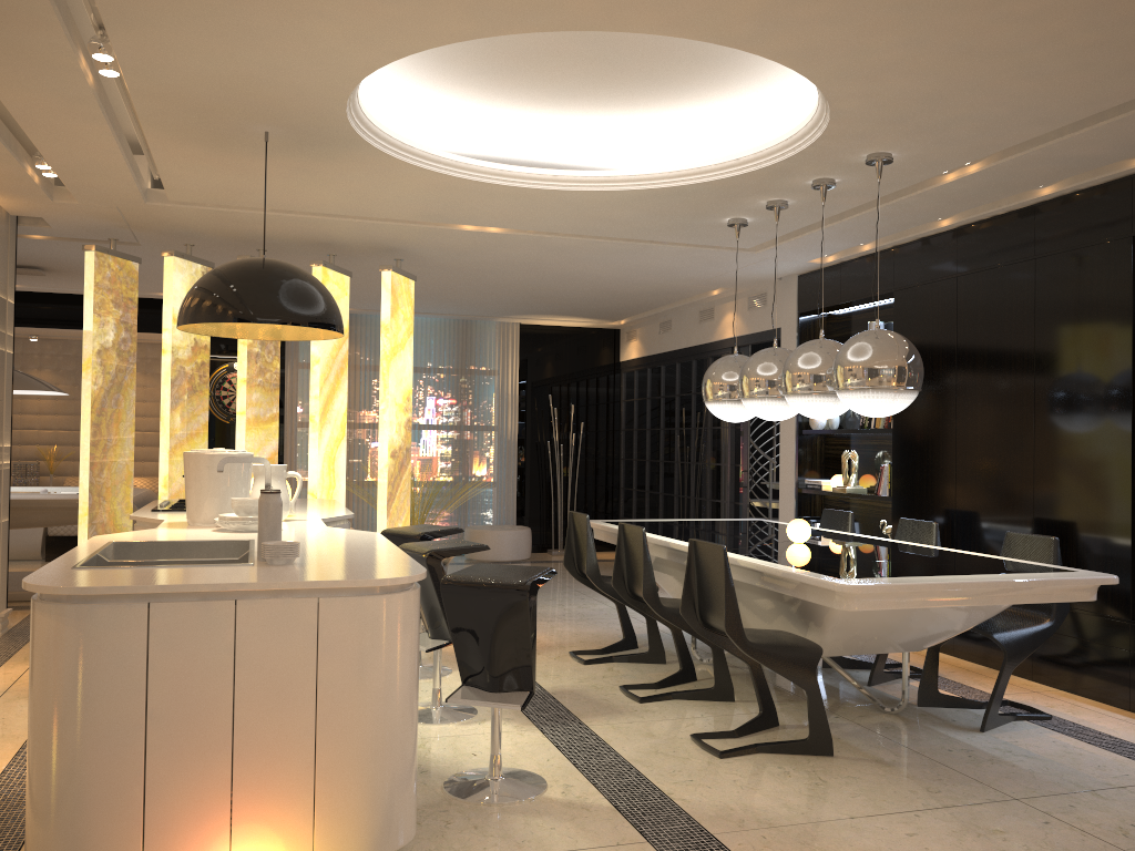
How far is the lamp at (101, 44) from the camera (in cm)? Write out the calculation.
Opposite edges: (98, 30), (110, 62)
True size ≈ 12.8 cm
Apparent size = sqrt((110 - 98)^2 + (62 - 30)^2) = 34 px
Focal length ≈ 980 px
Distance from the camera = focal length * true size / apparent size = 980 * 12.8 / 34 = 368.9 cm
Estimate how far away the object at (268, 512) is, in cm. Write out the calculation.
Opposite edges: (270, 487), (270, 541)
True size ≈ 16.8 cm
Apparent size = 541 - 487 = 54 px
Distance from the camera = focal length * true size / apparent size = 980 * 16.8 / 54 = 304.9 cm
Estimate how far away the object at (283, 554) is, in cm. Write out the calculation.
Opposite edges: (261, 551), (299, 554)
True size ≈ 11.4 cm
Apparent size = sqrt((299 - 261)^2 + (554 - 551)^2) = 38 px
Distance from the camera = focal length * true size / apparent size = 980 * 11.4 / 38 = 294.0 cm
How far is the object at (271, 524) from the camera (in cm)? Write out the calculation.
Opposite edges: (265, 488), (264, 560)
True size ≈ 21.8 cm
Apparent size = sqrt((265 - 264)^2 + (560 - 488)^2) = 72 px
Distance from the camera = focal length * true size / apparent size = 980 * 21.8 / 72 = 296.7 cm
